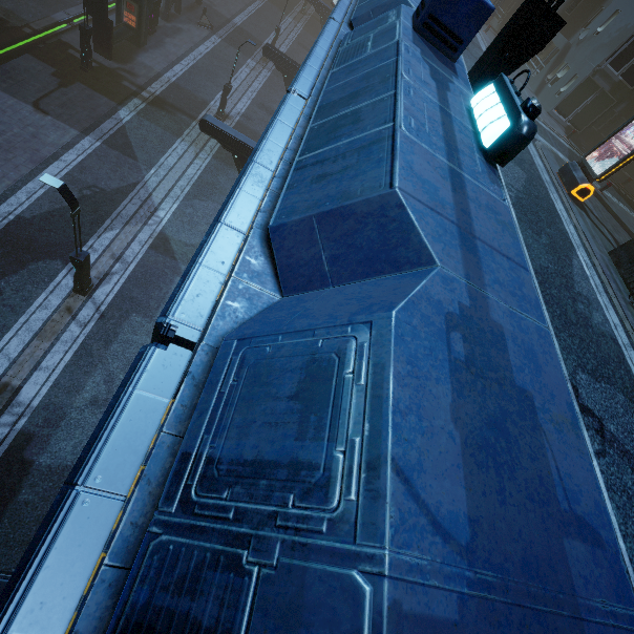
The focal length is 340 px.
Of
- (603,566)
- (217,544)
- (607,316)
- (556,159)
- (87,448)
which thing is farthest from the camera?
(556,159)

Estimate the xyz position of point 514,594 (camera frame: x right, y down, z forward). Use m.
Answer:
(0.62, 0.87, 1.06)

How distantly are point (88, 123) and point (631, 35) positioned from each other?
3031 cm

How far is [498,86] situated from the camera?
3483mm

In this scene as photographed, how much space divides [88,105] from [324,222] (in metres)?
24.9

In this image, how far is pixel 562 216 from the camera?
11.2 metres

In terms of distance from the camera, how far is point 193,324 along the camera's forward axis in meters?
3.32

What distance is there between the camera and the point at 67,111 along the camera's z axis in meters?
18.6

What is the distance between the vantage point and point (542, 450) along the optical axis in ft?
4.82

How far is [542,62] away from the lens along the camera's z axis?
79.1ft

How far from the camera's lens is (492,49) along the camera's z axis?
5.55 m

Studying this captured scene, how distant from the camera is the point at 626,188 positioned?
21967mm

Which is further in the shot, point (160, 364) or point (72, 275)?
point (72, 275)

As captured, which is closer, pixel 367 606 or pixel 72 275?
pixel 367 606

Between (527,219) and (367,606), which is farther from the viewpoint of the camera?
(527,219)

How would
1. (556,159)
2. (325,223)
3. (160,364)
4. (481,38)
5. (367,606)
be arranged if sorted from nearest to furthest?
1. (367,606)
2. (325,223)
3. (160,364)
4. (556,159)
5. (481,38)

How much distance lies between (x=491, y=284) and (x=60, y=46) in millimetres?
30285

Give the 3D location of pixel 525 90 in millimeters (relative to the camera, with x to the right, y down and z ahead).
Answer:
(13616, -14777, 21718)

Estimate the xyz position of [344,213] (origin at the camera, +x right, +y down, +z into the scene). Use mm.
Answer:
(180, -663, 2140)

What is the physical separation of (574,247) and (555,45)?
84.6ft

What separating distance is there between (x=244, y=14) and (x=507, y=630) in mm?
49135

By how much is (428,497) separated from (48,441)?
14720mm

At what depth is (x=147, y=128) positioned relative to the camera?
20.9 metres
